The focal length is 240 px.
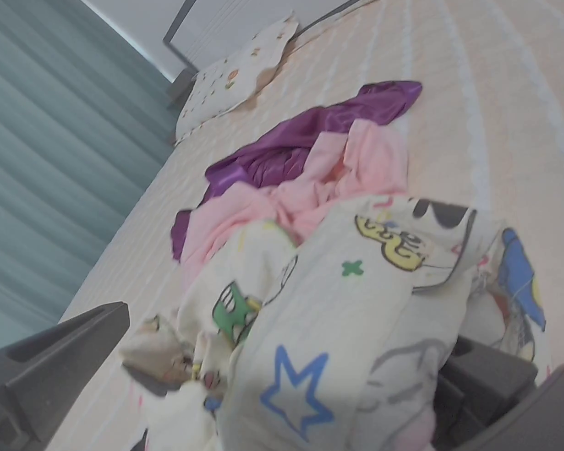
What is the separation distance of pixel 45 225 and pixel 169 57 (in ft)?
4.050

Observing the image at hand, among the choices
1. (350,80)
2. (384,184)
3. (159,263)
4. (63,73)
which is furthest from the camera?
(63,73)

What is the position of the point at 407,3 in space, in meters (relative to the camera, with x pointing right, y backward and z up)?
(0.310, -0.364, 0.459)

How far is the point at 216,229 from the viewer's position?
16.9 cm

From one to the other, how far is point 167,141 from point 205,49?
26.84 inches

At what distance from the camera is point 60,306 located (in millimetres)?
987

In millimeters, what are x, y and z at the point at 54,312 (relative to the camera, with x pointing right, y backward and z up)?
(-1270, -964, -576)

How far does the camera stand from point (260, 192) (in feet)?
0.600

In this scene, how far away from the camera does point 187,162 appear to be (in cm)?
72.1

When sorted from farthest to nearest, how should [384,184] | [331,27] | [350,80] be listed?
[331,27]
[350,80]
[384,184]

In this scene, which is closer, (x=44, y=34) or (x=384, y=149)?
(x=384, y=149)

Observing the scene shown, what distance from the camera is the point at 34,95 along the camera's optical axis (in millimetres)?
718

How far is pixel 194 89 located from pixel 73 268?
122.5 centimetres

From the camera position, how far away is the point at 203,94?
85.6 cm

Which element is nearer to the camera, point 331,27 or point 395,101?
point 395,101

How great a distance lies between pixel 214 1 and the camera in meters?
0.661

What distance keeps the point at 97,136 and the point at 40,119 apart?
0.362 meters

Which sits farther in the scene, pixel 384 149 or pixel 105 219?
pixel 105 219

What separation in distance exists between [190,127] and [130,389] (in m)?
0.964

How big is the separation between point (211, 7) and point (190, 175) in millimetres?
757

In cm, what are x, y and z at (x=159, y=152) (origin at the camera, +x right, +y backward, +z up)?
(-78.1, -134.0, 46.3)

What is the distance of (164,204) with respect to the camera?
2.066 feet

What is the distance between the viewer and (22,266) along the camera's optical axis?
2.696ft
